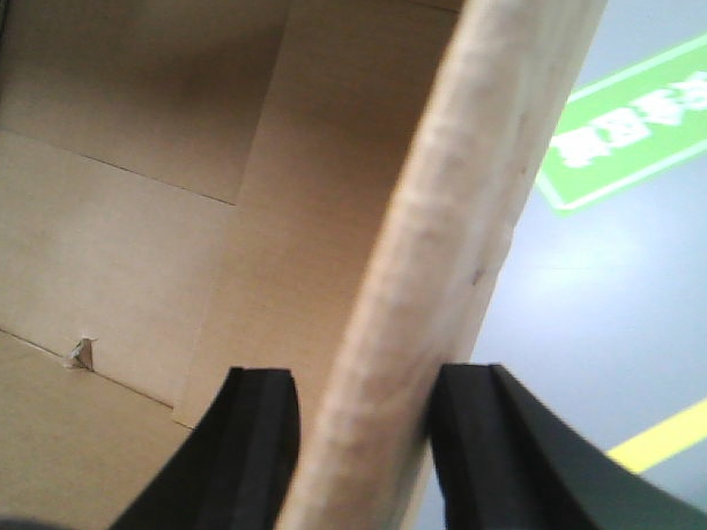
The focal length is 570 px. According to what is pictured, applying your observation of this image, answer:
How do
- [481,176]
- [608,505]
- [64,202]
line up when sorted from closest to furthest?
[608,505]
[481,176]
[64,202]

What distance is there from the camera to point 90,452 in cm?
29.1

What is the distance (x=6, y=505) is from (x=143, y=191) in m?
0.19

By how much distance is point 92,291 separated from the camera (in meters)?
0.37

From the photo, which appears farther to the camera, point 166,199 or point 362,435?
point 166,199

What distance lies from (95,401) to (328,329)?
0.15 m

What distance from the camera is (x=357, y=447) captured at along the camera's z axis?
0.08 metres

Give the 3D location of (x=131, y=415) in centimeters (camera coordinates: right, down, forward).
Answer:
(-12.9, 8.7, 33.6)

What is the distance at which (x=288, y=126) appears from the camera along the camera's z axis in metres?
0.33

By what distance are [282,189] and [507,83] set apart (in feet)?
0.83

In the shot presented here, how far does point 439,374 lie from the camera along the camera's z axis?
0.11 m

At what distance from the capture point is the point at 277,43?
0.33 meters

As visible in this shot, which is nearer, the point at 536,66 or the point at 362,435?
the point at 362,435

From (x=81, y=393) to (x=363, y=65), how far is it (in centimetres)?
25.1

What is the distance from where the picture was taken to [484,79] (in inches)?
3.17

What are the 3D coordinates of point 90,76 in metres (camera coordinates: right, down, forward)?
(-0.172, -0.124, 0.374)

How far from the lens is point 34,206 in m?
0.39

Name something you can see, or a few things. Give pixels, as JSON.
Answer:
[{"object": "green marking", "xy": [647, 118]}]
